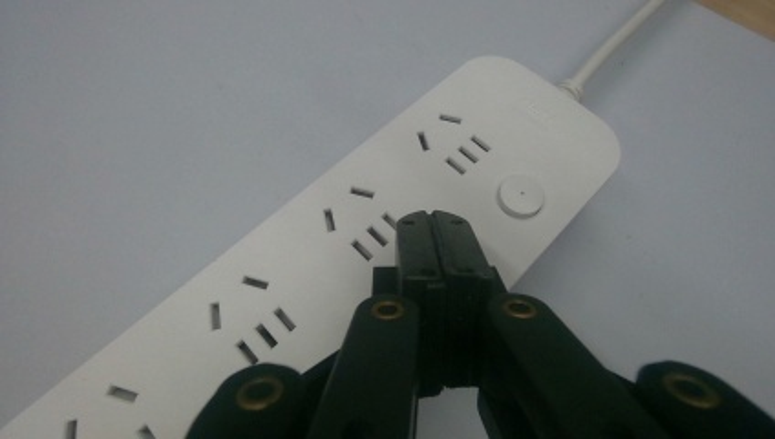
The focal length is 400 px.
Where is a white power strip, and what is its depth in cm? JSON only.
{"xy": [496, 152], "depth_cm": 13.3}
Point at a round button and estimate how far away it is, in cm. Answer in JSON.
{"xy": [520, 191], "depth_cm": 12.6}
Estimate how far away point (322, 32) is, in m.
0.202
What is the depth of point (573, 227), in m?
0.156
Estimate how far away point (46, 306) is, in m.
0.141
